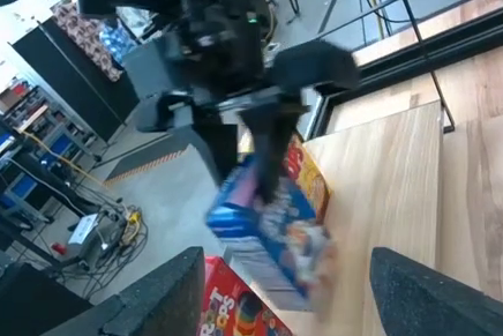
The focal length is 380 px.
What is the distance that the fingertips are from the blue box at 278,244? Approximately 7.1 inches.
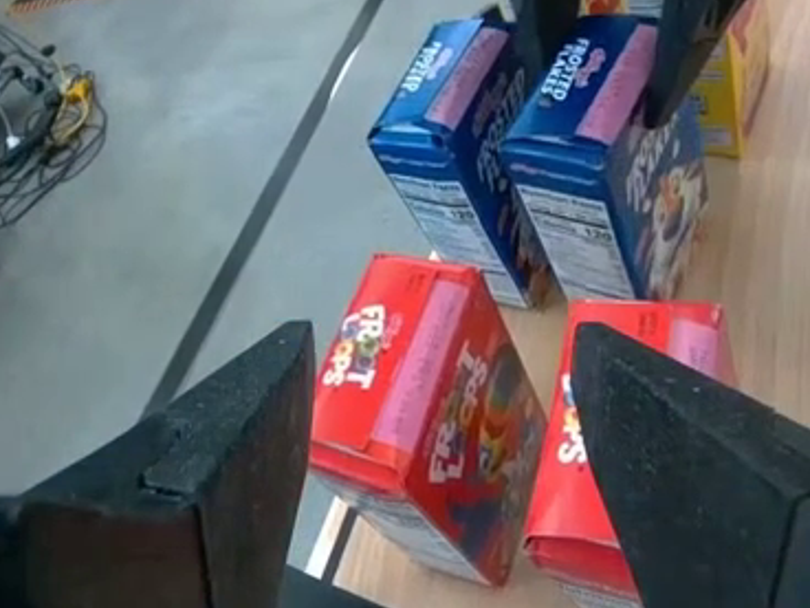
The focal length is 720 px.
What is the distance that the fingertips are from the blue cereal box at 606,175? Approximately 5.8 inches.
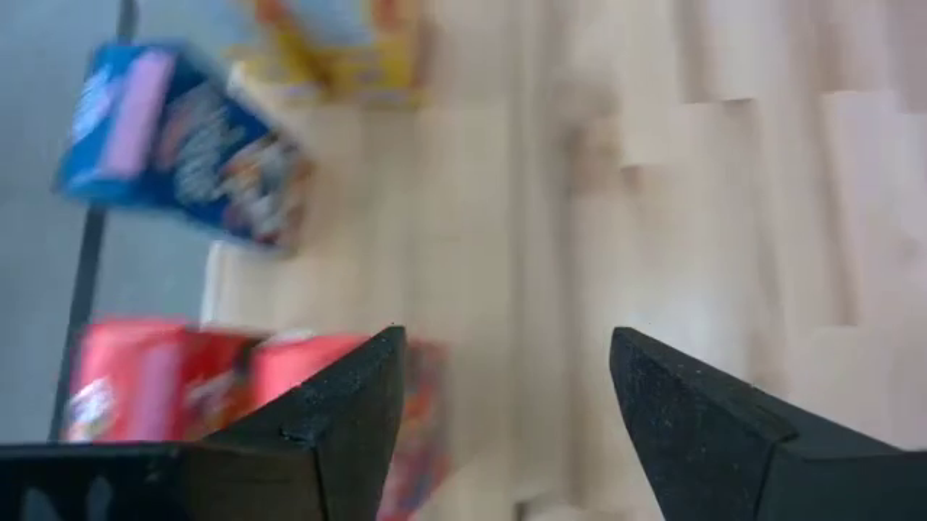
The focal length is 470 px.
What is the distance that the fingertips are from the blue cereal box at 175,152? Approximately 7.2 inches.
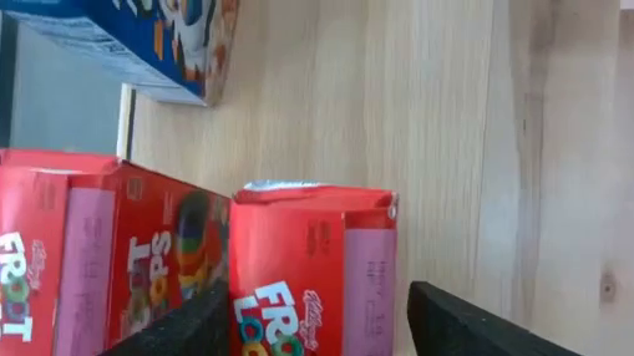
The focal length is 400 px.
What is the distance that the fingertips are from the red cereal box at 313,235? Approximately 1.1 inches.
